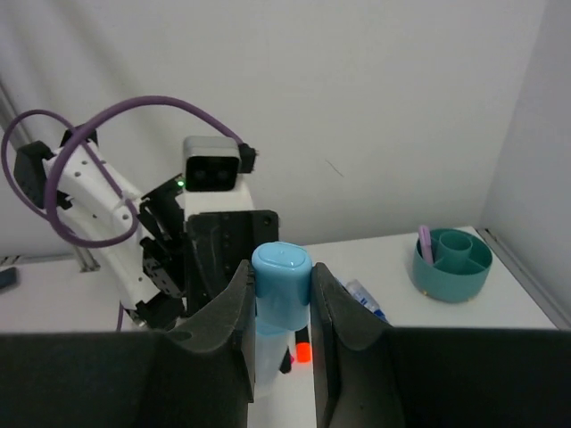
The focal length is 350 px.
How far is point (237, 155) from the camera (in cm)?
27.3
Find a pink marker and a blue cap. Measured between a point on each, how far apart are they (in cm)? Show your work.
Pink marker: pixel (423, 231), depth: about 74.0 cm
Blue cap: pixel (282, 265), depth: about 13.0 cm
Difference across the image: about 28.5 cm
Depth difference = 74.0 - 13.0 = 61.0 cm
Straight-line distance = sqrt(difference across the image^2 + depth difference^2) = sqrt(28.5^2 + 61.0^2) = 67.3 cm
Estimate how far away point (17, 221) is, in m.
0.881
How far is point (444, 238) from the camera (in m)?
0.727
